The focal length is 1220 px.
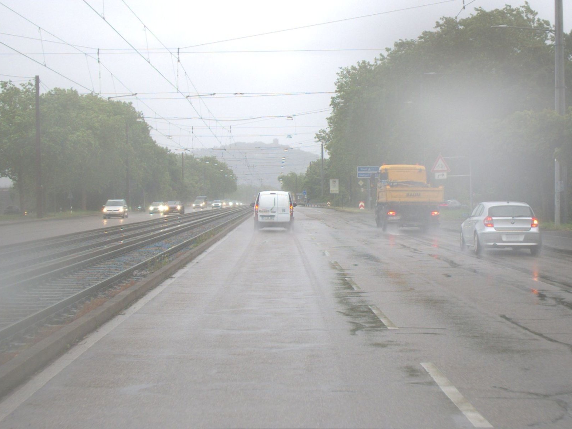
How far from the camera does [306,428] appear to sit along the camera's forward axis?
320 inches

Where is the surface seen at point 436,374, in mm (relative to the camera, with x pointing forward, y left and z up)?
(10609, -1307, -1376)

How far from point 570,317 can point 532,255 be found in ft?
52.4

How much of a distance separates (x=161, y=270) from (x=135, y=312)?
7402 mm

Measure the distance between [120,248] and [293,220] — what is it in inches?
613

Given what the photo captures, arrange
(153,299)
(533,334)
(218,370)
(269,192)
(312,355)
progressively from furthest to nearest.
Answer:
(269,192), (153,299), (533,334), (312,355), (218,370)

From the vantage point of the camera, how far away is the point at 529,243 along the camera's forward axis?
31278 mm

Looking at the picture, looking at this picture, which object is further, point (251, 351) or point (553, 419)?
point (251, 351)

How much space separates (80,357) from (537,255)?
21357 millimetres

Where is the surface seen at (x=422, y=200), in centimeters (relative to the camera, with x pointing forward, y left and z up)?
(5224, -584, 61)

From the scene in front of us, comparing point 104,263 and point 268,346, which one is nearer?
point 268,346

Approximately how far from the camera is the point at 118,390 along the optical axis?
973cm

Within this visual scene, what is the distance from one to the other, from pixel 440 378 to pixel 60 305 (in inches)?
412

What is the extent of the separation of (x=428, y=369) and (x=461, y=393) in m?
1.23

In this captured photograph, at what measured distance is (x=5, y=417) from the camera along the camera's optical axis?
8.58 m

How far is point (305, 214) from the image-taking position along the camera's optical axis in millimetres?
52882

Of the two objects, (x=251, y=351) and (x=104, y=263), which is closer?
(x=251, y=351)

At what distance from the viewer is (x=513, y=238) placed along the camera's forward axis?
3131 cm

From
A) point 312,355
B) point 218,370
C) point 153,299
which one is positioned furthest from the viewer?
point 153,299

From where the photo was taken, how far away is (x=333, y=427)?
8.18 metres

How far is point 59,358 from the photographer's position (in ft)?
36.9

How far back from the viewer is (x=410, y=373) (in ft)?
35.0

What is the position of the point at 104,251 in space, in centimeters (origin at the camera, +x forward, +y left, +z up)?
(3440, 509, -104)
